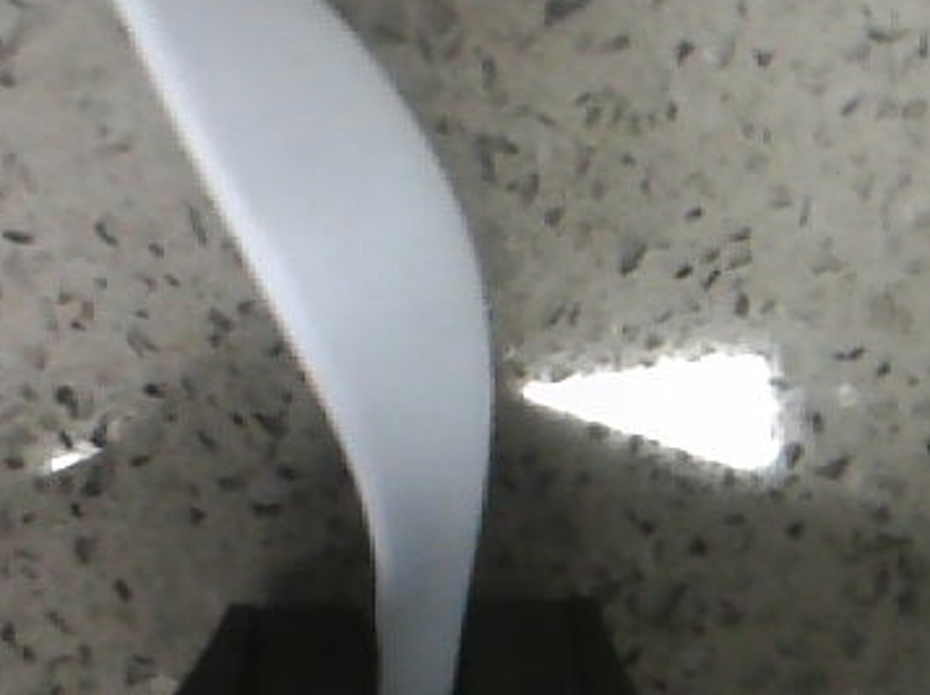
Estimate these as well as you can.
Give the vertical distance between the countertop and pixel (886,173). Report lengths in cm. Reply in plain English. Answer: Measured up from the countertop, pixel (886,173) is at 0.0 centimeters.
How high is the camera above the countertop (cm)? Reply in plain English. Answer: The lens's height over the countertop is 12.0 centimeters.
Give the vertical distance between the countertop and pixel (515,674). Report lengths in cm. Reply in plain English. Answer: Measured up from the countertop, pixel (515,674) is at 2.8 centimeters.
